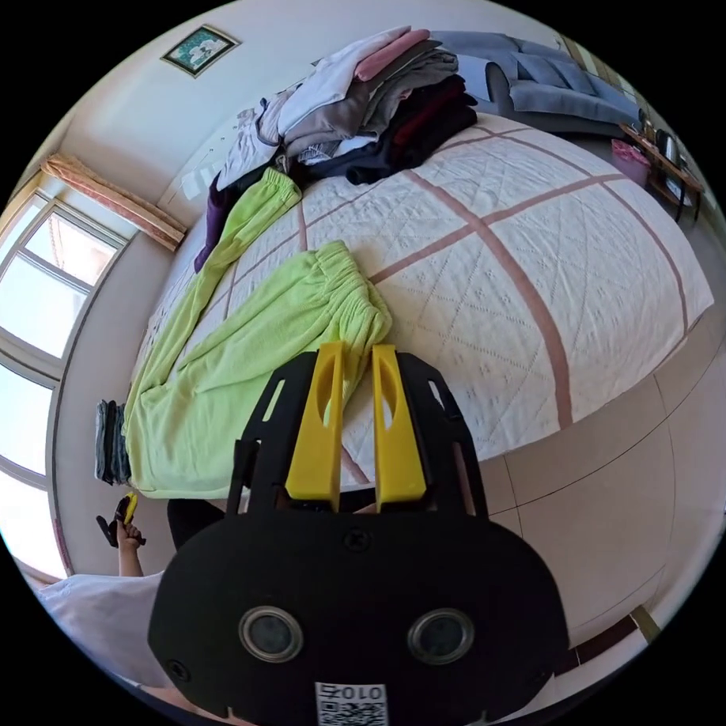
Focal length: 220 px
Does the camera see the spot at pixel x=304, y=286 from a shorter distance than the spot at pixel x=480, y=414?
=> no
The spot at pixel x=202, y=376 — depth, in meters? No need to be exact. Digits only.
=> 0.31
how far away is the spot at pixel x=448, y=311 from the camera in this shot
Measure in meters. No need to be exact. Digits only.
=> 0.16
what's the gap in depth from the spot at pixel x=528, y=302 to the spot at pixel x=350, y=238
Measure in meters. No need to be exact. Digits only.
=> 0.12
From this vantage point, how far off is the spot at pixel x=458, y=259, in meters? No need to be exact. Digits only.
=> 0.16
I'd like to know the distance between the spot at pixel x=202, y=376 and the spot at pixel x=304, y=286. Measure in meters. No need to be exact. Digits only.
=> 0.24
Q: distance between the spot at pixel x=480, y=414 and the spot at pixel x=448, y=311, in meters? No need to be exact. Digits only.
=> 0.08
